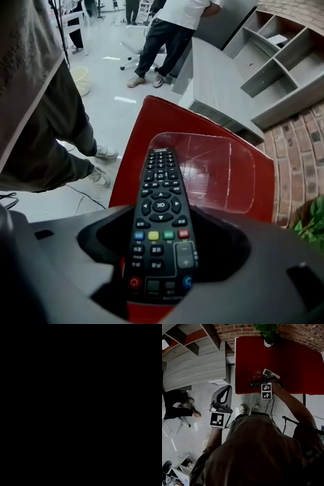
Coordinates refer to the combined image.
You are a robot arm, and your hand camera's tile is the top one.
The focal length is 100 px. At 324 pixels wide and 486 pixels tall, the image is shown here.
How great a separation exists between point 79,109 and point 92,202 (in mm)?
825

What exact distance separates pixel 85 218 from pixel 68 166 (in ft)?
1.637

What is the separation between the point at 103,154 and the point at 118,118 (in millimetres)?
420

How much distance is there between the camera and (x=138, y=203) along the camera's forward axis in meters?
0.105

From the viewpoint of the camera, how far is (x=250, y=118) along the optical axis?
1.240ft

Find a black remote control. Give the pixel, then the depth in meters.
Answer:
[160,216], 0.092 meters

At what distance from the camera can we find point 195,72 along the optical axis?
13.37 inches

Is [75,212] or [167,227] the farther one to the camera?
[75,212]

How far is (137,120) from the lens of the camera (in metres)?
0.206

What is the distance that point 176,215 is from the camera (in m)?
0.092

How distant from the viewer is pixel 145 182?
4.74 inches

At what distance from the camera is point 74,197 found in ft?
2.484

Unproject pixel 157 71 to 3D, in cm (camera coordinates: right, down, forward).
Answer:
(-7.1, -128.9, 114.3)

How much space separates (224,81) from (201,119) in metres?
0.407

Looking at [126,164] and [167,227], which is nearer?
[167,227]

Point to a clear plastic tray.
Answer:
[216,169]

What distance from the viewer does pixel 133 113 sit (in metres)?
0.991

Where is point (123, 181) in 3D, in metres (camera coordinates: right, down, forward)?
(-0.069, 0.035, 0.175)

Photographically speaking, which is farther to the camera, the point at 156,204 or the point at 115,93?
the point at 115,93
